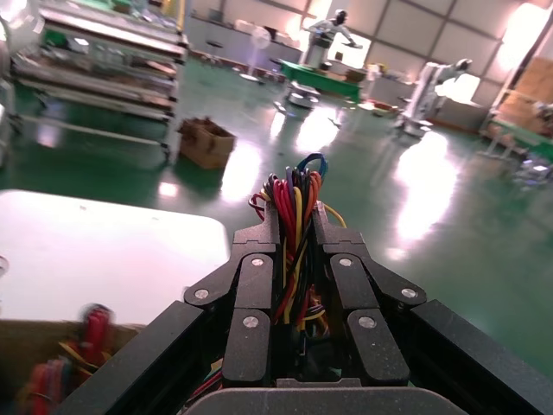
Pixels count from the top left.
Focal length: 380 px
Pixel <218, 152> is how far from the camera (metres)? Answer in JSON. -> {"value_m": 2.9}
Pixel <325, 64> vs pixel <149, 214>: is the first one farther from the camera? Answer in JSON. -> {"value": true}
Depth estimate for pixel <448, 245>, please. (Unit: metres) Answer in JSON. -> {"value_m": 3.4}
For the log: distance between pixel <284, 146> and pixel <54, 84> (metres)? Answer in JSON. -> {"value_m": 2.3}
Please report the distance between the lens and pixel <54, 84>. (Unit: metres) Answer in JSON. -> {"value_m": 2.7}
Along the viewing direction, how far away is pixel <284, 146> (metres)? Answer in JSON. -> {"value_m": 4.2}
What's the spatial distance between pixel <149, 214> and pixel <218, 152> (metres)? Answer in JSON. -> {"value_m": 2.0}
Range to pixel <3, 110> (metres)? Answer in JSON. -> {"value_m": 2.2}
